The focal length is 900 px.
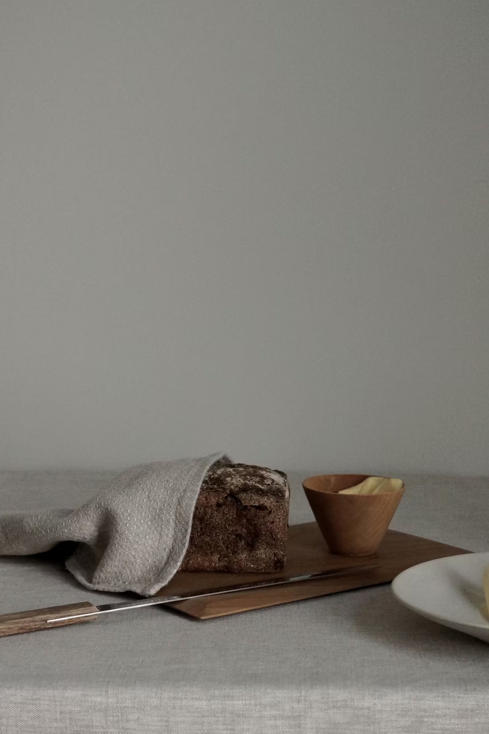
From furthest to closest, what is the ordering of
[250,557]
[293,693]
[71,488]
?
[71,488] > [250,557] > [293,693]

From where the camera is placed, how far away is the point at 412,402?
5.47ft

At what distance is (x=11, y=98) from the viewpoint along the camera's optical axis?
63.3 inches

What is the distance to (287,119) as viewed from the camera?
1.62 m

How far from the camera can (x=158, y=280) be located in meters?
1.63

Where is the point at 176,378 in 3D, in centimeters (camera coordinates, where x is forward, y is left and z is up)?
(165, 12, -2)

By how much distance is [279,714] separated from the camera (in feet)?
1.99

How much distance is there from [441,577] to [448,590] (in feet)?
0.09

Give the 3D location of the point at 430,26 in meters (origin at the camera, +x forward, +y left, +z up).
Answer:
(1.62, -0.33, 0.61)

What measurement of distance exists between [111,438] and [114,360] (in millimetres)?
145

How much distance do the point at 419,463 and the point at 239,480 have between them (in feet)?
2.75

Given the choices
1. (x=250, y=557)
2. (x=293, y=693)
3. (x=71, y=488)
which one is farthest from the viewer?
(x=71, y=488)

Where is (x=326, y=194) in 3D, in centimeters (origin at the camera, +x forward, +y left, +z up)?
(163, -15, 31)

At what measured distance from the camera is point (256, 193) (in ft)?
5.33

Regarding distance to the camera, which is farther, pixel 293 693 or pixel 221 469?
pixel 221 469

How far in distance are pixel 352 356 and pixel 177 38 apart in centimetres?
64

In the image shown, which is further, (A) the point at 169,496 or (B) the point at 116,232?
(B) the point at 116,232

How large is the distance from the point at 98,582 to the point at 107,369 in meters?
0.83

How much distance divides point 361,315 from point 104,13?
699 mm

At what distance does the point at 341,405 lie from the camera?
166 centimetres

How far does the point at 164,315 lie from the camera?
5.37 ft

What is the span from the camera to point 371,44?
1619 mm

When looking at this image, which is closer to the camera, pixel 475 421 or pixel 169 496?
pixel 169 496
